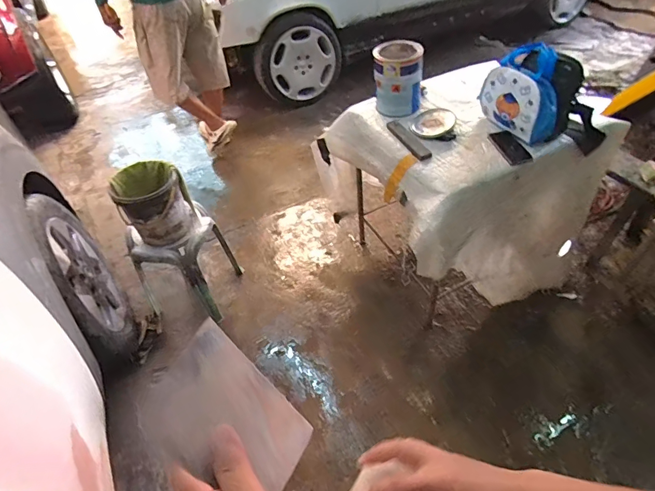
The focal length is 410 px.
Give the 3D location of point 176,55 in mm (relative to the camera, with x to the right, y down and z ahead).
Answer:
(-827, -1044, 2346)

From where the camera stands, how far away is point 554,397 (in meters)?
1.608

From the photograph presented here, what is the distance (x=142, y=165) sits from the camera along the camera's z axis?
156.1 centimetres

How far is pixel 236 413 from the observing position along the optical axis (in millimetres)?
330

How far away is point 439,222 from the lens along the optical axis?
1.196 metres

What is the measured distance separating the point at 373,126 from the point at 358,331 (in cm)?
85.9

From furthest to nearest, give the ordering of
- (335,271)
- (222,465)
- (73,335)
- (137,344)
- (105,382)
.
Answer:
(335,271), (137,344), (105,382), (73,335), (222,465)

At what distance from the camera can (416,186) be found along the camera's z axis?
1330 mm

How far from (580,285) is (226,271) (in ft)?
5.452

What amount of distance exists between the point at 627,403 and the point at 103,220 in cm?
286.7

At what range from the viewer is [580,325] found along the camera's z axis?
175.2cm

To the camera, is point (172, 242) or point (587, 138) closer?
point (587, 138)

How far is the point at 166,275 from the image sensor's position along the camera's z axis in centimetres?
212.2

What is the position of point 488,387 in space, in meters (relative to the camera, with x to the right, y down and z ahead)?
(0.654, 0.572, 1.637)

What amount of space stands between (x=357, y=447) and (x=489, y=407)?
52.3 cm

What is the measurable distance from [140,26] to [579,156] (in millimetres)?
2218

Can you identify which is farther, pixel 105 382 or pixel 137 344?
pixel 137 344

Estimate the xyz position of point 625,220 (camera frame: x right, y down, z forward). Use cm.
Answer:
(155.0, -13.1, 209.0)

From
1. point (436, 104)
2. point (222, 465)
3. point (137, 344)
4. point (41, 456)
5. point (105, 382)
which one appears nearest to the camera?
point (222, 465)

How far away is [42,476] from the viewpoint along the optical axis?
31.56 inches

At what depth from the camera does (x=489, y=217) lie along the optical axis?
56.97 inches

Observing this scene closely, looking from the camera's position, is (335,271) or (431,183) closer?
(431,183)

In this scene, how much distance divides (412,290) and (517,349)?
1.682 ft
